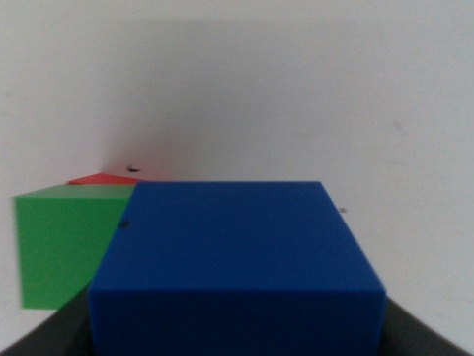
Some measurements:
[INFO] tool tip to the blue cube at (237, 276) (millimeters): 42
[INFO] remaining stroke from the gripper tips to the green cube at (68, 214) (millimeters): 60
[INFO] side offset from the jaws to the green cube at (68, 214) (millimeters; count left as positive): 59
